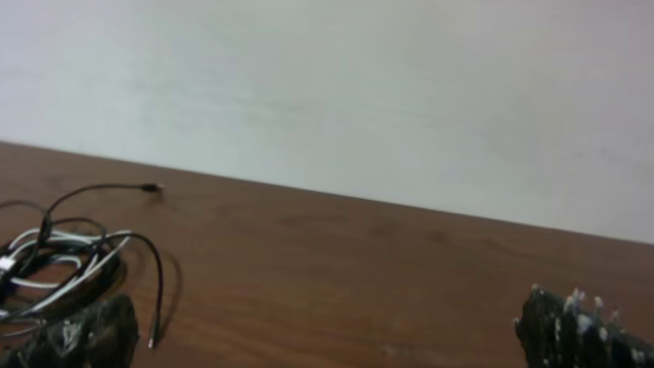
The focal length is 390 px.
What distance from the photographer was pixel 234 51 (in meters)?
0.59

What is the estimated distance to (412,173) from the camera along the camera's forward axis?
24.81 inches

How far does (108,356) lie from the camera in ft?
0.27

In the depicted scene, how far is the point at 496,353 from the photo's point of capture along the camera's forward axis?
39.3cm

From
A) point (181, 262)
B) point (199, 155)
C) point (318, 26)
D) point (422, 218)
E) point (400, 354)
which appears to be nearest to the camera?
point (400, 354)

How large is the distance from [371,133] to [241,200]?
234 mm

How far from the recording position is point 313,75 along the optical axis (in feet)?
1.93

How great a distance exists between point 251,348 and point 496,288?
312 millimetres

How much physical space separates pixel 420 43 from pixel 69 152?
2.144ft

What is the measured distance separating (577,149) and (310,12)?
0.44 meters

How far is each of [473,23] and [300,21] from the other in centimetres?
24.0

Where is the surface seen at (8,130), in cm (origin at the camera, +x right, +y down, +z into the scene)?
(-60.4, -10.1, 71.3)

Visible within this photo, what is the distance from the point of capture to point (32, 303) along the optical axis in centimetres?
37.0

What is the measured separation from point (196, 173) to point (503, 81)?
51.6 cm

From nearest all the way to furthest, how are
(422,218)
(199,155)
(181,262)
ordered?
(181,262) → (422,218) → (199,155)

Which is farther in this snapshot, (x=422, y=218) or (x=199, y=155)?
(x=199, y=155)

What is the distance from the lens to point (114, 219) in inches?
21.10

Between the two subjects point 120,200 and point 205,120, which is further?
point 205,120

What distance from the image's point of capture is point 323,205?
0.63 meters

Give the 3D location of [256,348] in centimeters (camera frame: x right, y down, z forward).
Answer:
(-6.9, 16.1, 37.0)

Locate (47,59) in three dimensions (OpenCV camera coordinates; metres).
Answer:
(-0.474, -0.211, 0.642)

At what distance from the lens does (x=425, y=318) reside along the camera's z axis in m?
0.43

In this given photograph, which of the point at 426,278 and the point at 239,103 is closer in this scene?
the point at 426,278
